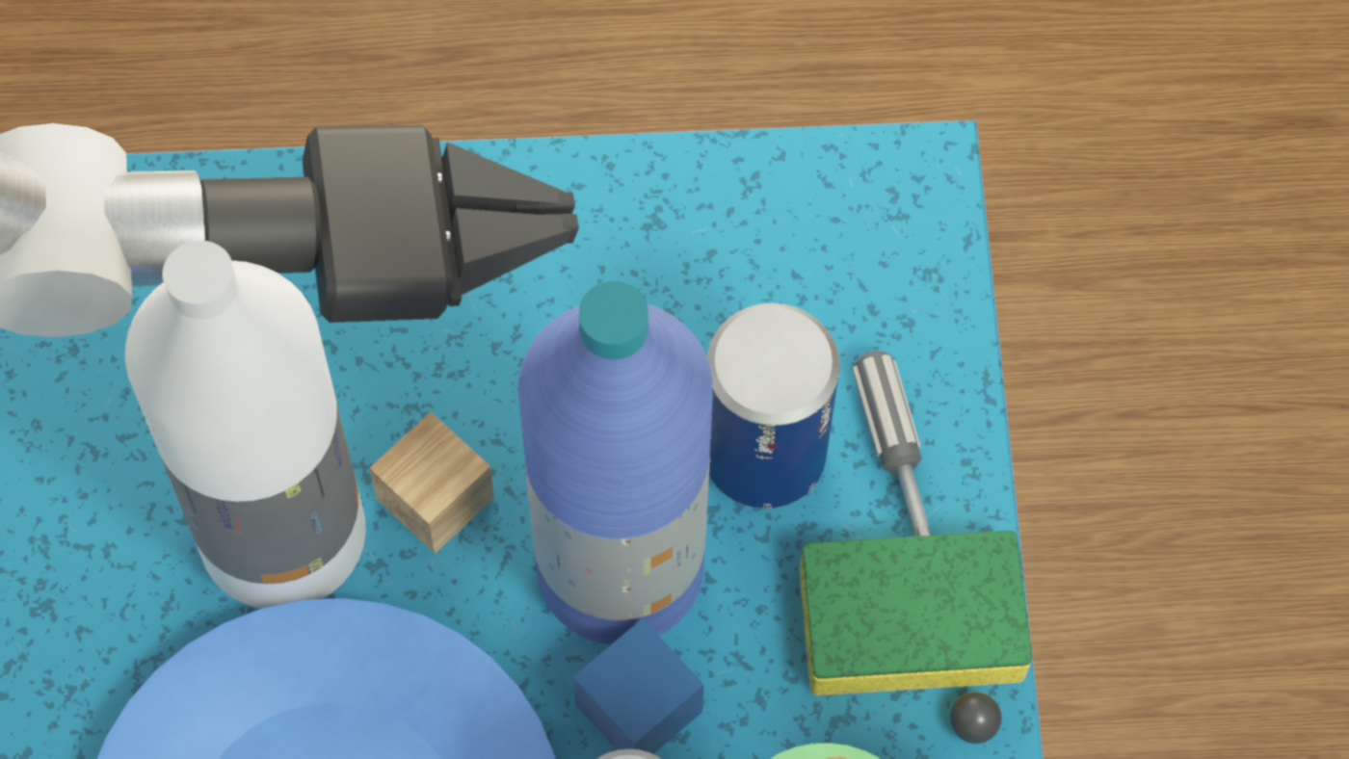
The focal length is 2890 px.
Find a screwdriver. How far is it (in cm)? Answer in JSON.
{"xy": [891, 427], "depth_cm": 152.4}
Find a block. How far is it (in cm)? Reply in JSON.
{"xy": [433, 482], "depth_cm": 148.6}
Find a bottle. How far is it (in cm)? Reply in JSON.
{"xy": [248, 427], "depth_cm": 129.0}
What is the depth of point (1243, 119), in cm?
255.6
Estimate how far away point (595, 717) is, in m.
1.464
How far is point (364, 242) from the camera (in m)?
1.431
